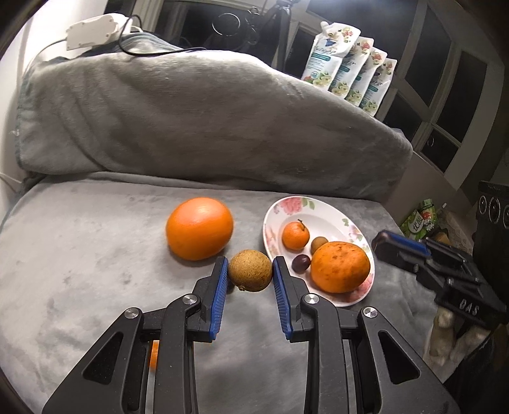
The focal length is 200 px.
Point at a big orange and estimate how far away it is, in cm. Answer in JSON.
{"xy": [200, 226], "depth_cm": 18.2}
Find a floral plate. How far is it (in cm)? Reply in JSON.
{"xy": [320, 217], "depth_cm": 30.5}
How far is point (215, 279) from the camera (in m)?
0.10
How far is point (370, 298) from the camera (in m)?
0.23
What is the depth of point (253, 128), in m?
0.25
